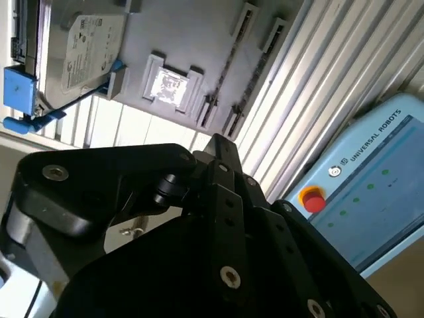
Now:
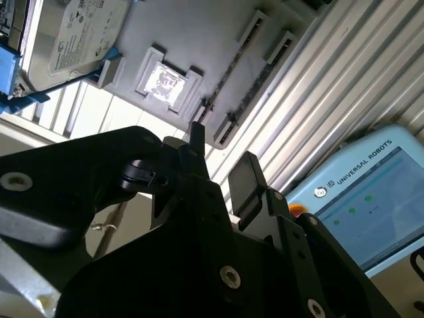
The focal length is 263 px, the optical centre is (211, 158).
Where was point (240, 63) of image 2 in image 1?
[236, 56]
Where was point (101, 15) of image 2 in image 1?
[101, 32]
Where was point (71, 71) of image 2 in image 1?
[81, 87]
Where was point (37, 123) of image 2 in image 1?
[59, 140]
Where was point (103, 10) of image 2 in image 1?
[103, 27]
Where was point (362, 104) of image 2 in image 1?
[366, 78]
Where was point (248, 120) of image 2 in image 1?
[254, 110]
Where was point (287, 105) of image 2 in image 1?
[290, 89]
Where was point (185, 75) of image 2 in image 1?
[186, 75]
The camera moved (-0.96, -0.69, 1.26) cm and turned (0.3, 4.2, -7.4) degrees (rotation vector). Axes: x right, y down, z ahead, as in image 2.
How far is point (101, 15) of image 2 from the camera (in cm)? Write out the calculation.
Same point in image 1: (101, 32)
Lens distortion: small
Corrected for the turn = (101, 32) rotated by (-0.3, -4.2, 7.4) degrees = (96, 15)
Disparity in x = 96 − 101 = -5 px, too small to triangulate
Depth ≈ 21.5 cm
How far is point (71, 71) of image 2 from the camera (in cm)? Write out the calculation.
Same point in image 1: (81, 87)
Lens distortion: small
Corrected for the turn = (81, 87) rotated by (-0.3, -4.2, 7.4) degrees = (67, 68)
Disparity in x = 67 − 71 = -4 px, too small to triangulate
Depth ≈ 21.6 cm
